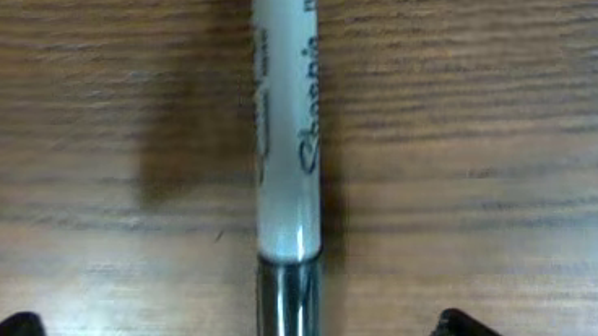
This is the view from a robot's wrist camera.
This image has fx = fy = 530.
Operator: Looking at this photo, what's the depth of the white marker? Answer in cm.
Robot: 9.4 centimeters
